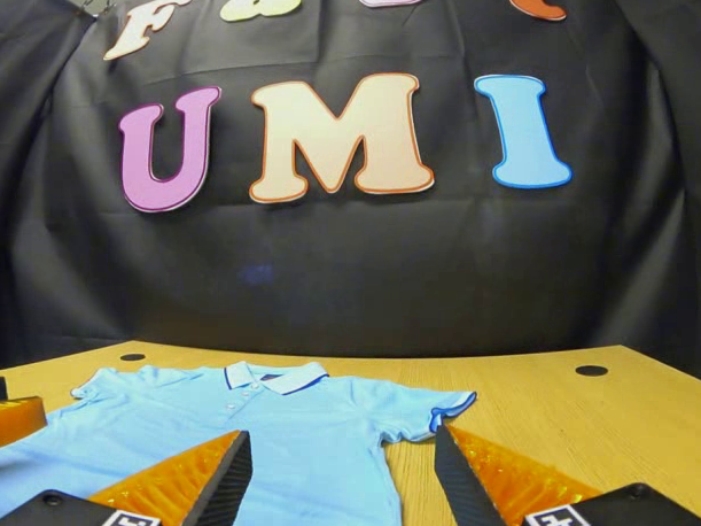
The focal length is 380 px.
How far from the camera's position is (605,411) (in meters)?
0.329

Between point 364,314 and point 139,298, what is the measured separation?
538mm

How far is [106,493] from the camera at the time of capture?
7.2cm

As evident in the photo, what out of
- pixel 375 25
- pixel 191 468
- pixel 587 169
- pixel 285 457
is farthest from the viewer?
pixel 375 25

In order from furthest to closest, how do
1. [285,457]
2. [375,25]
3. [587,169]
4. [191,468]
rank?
[375,25], [587,169], [285,457], [191,468]

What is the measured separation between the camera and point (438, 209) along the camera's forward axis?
0.667m

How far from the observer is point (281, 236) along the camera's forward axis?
0.715 meters

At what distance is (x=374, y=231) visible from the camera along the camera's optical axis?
688 mm

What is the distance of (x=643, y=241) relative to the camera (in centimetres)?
59.4

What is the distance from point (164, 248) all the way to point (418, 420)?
2.168ft

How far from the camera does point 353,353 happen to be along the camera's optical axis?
71.3 centimetres

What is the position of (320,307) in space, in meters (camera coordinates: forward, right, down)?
(0.715, -0.059, 0.099)

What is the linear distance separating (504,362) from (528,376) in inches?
3.43

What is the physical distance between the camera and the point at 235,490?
10.8cm

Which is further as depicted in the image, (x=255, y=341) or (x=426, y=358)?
(x=255, y=341)

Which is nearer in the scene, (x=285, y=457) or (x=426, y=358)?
(x=285, y=457)

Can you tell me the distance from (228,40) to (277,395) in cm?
90.2

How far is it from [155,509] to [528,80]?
0.879m

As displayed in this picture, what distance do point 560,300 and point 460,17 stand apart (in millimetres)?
756

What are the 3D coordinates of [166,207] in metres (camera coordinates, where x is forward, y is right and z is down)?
(0.728, -0.404, -0.142)

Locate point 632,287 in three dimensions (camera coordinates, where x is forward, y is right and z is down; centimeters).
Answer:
(60.8, 60.2, 5.4)

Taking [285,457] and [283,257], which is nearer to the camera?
[285,457]

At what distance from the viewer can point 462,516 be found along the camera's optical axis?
9.2cm
